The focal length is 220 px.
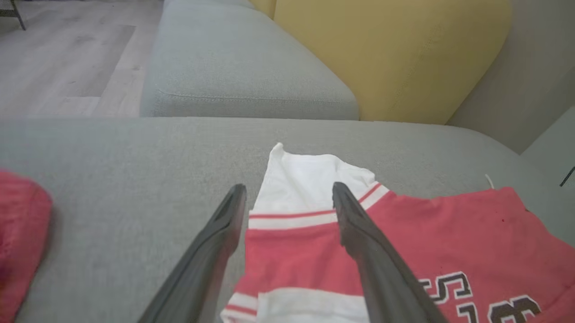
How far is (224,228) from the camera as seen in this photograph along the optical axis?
7.9 cm

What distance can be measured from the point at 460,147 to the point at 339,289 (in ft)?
1.40

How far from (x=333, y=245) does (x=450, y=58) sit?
0.60 m

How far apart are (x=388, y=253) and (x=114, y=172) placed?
26.0 centimetres

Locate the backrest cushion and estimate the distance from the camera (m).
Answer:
(391, 58), 0.572 m

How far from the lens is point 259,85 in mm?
514

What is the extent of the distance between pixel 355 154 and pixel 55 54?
170.2 centimetres

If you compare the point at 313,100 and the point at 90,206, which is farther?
the point at 313,100

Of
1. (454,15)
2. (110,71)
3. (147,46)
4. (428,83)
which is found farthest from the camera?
(147,46)

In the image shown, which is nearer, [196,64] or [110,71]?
[196,64]

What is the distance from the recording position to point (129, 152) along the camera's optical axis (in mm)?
248

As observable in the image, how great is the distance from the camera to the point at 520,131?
588mm

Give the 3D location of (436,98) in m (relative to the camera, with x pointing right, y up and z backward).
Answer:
(0.427, 0.209, -0.617)

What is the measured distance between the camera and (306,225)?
0.20 m

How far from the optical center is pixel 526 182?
389mm

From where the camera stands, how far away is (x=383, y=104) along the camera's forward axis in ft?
2.05

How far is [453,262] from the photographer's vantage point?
0.705 feet

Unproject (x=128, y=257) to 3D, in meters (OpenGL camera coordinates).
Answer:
(-0.123, -0.066, -0.165)
